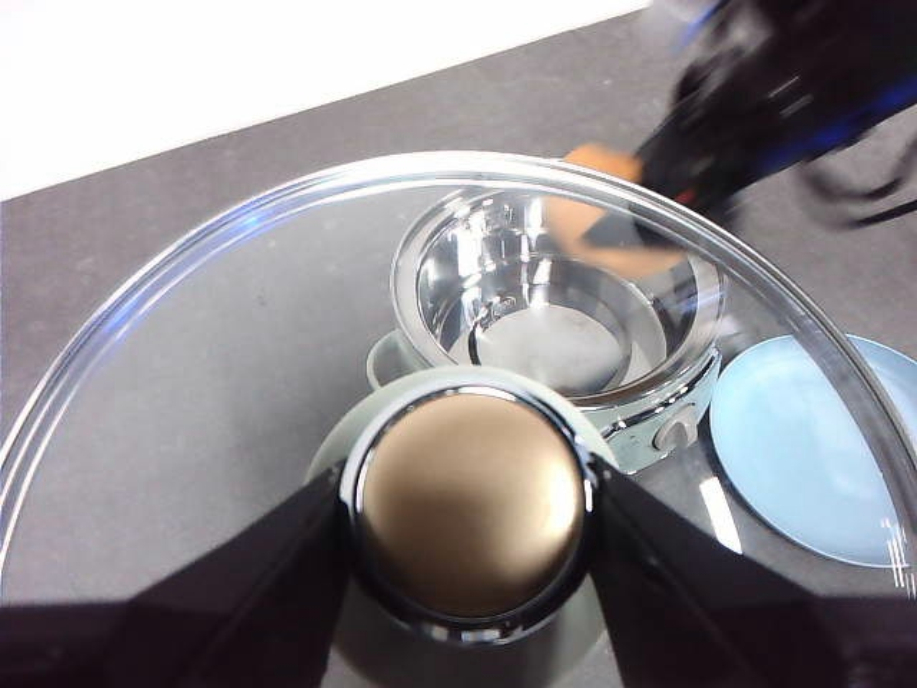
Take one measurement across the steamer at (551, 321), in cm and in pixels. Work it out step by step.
Real size: about 24.5 cm
Edge pixels: (392, 266), (716, 378)
Apparent size = sqrt((716 - 392)^2 + (378 - 266)^2) = 343 px
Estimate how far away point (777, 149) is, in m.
0.32
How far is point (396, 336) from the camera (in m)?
0.49
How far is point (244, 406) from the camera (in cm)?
58.0
